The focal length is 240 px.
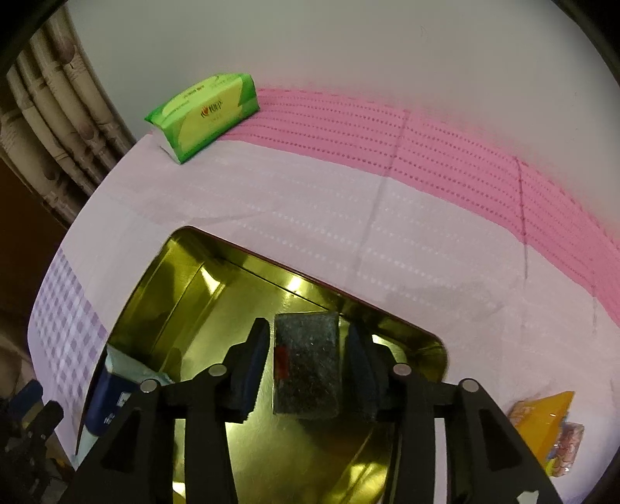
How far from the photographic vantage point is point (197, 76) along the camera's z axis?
0.330m

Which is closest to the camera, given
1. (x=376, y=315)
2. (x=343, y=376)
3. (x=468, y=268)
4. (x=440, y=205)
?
(x=376, y=315)

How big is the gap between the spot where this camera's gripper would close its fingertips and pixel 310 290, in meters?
0.022

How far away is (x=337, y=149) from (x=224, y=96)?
0.523 ft

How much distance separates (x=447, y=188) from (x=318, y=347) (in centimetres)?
18.5

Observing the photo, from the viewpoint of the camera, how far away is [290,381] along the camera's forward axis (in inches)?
4.54

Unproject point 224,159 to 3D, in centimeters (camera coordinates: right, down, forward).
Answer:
(-9.4, -11.6, 23.9)

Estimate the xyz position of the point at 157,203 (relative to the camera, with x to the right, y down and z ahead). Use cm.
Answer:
(-16.8, -6.6, 22.3)

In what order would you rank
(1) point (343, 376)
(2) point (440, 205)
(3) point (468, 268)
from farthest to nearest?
(2) point (440, 205) → (3) point (468, 268) → (1) point (343, 376)

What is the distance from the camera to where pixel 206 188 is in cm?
22.2

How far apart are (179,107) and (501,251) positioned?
1.205 ft

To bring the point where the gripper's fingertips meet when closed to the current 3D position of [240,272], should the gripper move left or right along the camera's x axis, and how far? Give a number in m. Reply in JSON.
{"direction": "left", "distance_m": 0.051}

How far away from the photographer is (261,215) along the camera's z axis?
0.651 ft

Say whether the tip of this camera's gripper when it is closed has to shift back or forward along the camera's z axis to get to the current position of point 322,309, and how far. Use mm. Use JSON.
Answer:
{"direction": "forward", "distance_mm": 28}

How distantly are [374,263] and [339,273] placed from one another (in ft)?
0.089

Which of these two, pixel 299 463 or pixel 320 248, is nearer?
pixel 299 463

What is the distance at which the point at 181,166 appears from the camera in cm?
24.8

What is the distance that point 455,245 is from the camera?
16.7cm

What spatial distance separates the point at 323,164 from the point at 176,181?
168mm

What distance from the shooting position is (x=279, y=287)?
0.544 feet

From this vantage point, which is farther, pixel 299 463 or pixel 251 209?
pixel 251 209

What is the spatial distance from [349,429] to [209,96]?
0.348 metres

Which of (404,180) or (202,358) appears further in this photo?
(404,180)

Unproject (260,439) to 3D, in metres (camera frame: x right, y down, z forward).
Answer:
(-0.031, 0.115, 0.123)

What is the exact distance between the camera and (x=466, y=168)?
0.200 m

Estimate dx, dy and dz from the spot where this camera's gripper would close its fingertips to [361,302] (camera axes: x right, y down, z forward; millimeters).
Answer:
(23, -19, -23)

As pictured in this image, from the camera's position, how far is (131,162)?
28.2 centimetres
